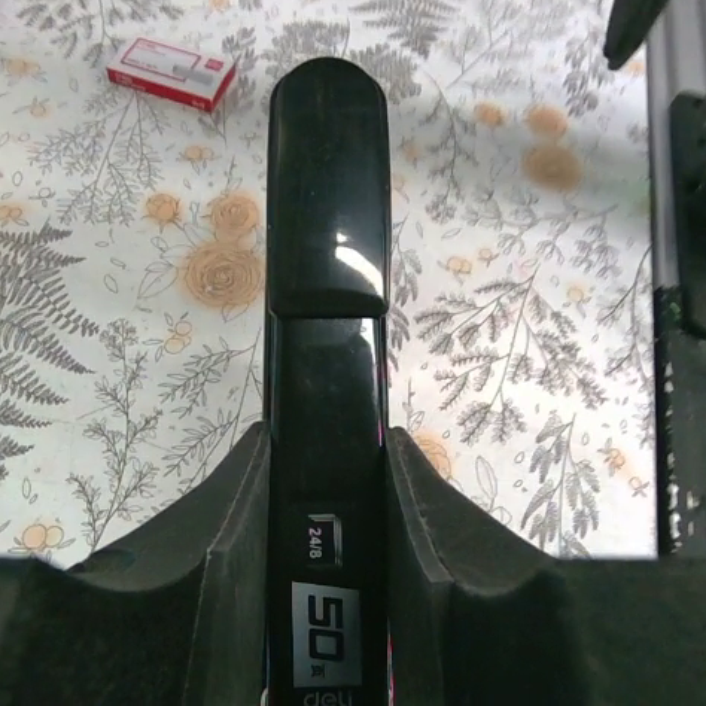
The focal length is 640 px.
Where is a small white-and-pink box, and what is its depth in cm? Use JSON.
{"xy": [173, 72], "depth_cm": 39.3}
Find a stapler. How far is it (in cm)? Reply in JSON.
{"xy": [328, 259], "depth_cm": 13.5}
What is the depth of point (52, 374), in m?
0.300
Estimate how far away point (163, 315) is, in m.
0.322
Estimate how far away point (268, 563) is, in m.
0.124
